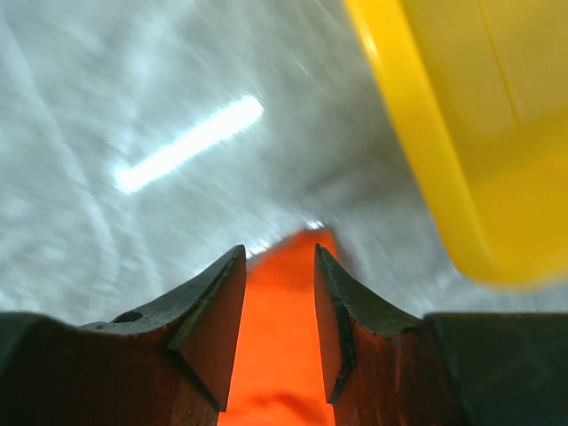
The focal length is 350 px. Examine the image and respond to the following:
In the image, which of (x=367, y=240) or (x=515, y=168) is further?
(x=367, y=240)

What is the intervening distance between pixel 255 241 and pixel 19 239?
0.15m

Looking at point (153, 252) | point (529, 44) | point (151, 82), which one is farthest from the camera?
point (153, 252)

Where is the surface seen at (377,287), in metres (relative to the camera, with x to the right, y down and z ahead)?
(0.046, 0.041, 0.187)

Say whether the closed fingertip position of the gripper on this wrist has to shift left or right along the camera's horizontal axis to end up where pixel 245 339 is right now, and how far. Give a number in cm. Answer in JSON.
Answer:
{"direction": "left", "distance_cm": 2.2}

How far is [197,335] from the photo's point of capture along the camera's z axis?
78 mm

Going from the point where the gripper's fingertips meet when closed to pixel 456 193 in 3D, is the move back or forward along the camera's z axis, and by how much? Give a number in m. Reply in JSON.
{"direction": "back", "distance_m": 0.050}

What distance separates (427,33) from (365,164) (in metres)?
0.06

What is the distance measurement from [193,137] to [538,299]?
0.631 ft

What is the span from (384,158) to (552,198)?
0.216 ft

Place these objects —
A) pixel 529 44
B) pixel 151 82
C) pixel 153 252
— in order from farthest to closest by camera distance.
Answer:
pixel 153 252 > pixel 151 82 > pixel 529 44

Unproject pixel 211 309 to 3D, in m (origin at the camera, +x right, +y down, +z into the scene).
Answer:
(-0.021, 0.026, 0.091)

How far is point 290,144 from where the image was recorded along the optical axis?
0.17 m

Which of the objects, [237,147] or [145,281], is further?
[145,281]

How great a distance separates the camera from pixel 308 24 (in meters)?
0.14

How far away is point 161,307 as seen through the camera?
0.08 metres

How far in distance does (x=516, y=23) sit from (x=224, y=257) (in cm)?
14.2

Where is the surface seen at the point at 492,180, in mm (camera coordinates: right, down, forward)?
(85, -13, 146)

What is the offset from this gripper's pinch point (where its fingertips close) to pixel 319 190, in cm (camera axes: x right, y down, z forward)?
(1.9, -2.9, 2.2)

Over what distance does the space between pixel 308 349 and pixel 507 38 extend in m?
0.17

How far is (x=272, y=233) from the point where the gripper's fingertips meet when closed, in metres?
0.04

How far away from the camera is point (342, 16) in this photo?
5.57 inches

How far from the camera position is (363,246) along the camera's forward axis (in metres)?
0.18

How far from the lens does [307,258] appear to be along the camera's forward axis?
0.600ft

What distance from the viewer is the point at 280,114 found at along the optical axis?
0.16 m

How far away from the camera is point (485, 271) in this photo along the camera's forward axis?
0.345 ft

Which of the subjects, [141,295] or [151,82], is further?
[141,295]
